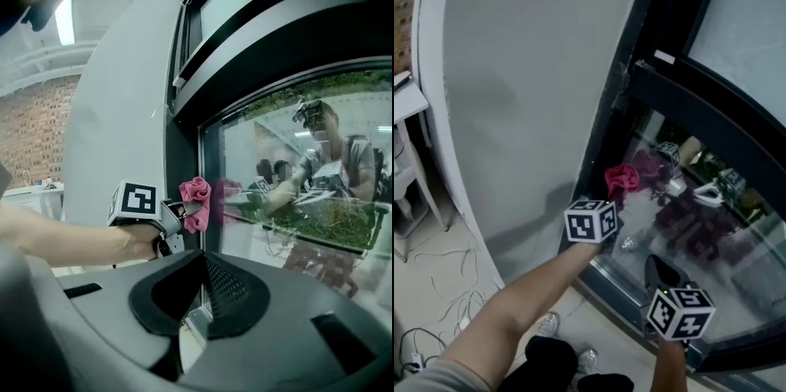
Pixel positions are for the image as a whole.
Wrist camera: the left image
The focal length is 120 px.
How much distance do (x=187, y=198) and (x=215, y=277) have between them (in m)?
0.217

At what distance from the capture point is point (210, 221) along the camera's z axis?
37.6 cm

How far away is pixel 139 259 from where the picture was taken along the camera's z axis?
0.174m

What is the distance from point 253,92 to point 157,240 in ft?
1.015

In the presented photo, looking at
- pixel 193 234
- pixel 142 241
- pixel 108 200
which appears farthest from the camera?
pixel 193 234

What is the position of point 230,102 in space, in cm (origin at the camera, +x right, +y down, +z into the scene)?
(6.7, -18.6, 18.5)

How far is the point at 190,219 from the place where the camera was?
0.964 ft

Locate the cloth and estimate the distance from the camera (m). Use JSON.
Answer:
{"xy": [199, 187], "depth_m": 0.282}

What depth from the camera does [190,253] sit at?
97mm

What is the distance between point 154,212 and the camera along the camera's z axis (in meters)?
0.182

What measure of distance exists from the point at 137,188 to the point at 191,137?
0.693ft

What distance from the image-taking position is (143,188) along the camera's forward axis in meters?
0.188

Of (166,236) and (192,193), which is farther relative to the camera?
(192,193)

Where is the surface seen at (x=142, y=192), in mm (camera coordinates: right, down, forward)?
(-91, -6, 185)

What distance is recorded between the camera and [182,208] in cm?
25.5

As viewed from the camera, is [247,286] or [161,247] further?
[161,247]

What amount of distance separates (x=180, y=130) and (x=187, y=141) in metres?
0.035

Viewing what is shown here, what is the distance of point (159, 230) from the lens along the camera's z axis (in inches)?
7.23
